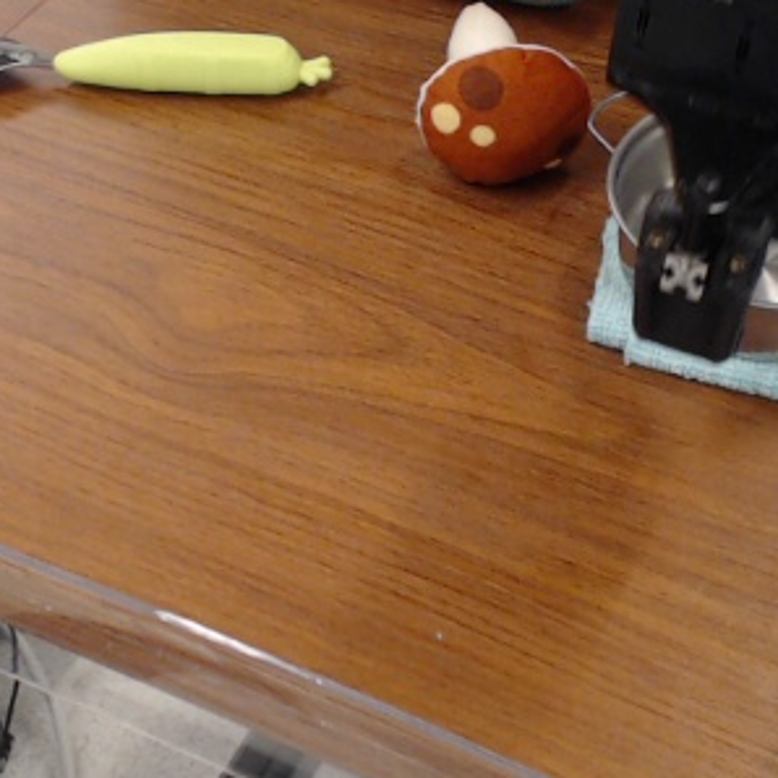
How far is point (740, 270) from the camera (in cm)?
37.1
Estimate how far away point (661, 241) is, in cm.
37.6
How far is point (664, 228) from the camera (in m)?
0.373
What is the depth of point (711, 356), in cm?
39.7
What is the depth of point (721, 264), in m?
0.373
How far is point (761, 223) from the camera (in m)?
0.370
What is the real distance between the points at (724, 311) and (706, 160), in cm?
4.1
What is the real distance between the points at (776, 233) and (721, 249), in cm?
8.2
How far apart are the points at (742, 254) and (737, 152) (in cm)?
2.4
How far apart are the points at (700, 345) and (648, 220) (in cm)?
4.5
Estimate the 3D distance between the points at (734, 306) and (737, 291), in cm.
0.5
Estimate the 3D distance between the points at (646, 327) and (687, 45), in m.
0.074
